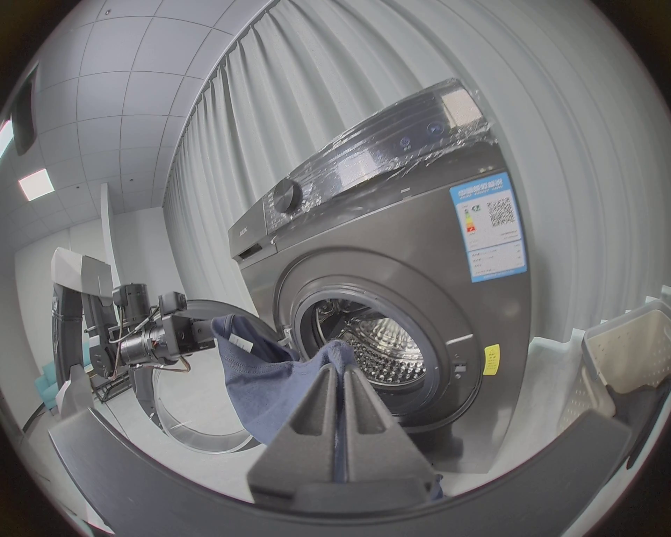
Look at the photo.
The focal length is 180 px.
i need the depth for the spot at [486, 293]
0.173 m
Give the depth of the spot at [369, 279] relative to the camera.
0.268 m
Work out how far the spot at [457, 141] is from the camera's viewpoint.
0.138 m
Let me know whether the spot at [461, 310] is farther from the camera than 0.5 m.
No
Which is closest to the camera between the spot at [179, 225] and the spot at [439, 289]?
The spot at [439, 289]
Report the depth value at the spot at [350, 161].
0.215 m
Q: distance between the spot at [439, 289] and the spot at [486, 293]?
0.058 m
